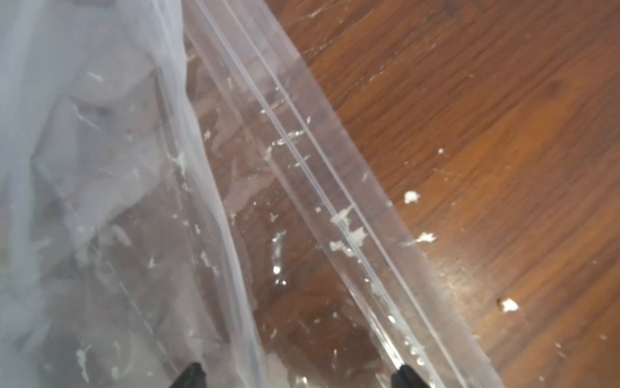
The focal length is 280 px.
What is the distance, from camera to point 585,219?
0.108 metres

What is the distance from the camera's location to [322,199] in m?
0.106

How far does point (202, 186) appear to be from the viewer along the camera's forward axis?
105 mm

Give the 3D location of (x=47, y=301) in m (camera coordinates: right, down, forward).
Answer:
(-0.104, 0.039, 0.104)

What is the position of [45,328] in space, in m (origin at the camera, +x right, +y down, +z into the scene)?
(-0.105, 0.050, 0.104)

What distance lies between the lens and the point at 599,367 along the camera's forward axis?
10.9 cm

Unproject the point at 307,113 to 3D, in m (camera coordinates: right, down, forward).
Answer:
(-0.001, -0.028, 0.105)

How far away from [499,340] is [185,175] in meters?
0.133

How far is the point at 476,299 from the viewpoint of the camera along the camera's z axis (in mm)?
108

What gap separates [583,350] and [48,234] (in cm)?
20.9

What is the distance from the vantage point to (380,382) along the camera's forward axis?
10.8cm

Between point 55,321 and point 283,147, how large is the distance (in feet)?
0.363

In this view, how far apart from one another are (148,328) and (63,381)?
4.1cm

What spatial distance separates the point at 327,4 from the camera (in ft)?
0.343

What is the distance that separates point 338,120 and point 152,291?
0.094m

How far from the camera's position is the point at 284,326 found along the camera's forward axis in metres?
0.106

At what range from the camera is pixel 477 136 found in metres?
0.107

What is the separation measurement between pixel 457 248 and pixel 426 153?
0.114ft
